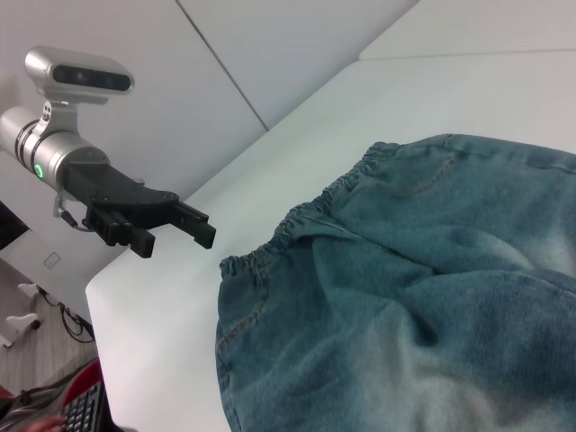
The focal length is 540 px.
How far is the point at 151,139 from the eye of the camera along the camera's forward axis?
2.857ft

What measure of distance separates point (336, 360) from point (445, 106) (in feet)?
1.115

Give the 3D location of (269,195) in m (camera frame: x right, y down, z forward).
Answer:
(-0.033, -0.029, 0.740)

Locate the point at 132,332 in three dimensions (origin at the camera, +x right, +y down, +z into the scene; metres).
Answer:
(-0.200, 0.143, 0.679)

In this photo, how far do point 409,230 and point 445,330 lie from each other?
127 millimetres

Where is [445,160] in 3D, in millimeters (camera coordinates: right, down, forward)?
(150, -56, 541)

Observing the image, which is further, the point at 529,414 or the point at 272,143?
the point at 272,143

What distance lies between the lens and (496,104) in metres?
0.563

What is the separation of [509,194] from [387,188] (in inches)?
5.21

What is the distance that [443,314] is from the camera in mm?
395

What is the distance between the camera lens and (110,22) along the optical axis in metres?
0.790

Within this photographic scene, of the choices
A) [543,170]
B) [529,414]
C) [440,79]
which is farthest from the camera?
[440,79]

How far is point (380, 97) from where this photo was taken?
0.757 m

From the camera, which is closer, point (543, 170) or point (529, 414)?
point (529, 414)

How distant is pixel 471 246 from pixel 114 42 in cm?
60.6

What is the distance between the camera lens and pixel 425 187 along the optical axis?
532mm

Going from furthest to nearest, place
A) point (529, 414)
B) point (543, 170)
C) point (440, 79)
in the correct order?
point (440, 79) → point (543, 170) → point (529, 414)

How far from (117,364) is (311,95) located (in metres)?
0.536

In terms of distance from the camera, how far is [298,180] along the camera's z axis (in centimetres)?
71.9

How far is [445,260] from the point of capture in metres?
0.445

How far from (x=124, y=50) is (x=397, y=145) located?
1.456ft

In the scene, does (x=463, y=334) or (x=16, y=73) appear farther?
(x=16, y=73)

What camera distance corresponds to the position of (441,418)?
0.345 m
